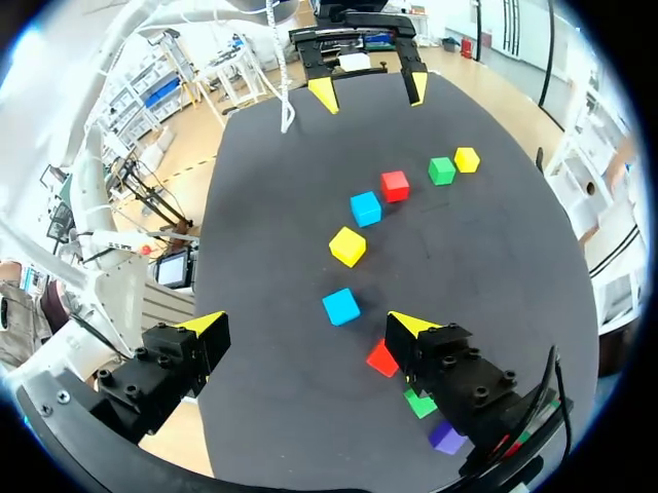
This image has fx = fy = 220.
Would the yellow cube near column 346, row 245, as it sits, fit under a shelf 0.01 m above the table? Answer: no
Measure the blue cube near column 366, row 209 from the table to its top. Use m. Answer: about 0.029 m
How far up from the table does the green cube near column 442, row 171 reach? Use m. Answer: about 0.029 m
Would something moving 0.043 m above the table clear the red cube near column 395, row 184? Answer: yes
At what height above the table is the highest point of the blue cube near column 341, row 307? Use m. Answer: about 0.030 m
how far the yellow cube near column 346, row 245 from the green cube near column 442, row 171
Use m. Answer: about 0.180 m
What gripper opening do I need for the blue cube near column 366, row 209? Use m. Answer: about 0.035 m
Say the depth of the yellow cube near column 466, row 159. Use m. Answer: about 0.259 m
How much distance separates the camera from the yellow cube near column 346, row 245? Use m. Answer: about 0.240 m
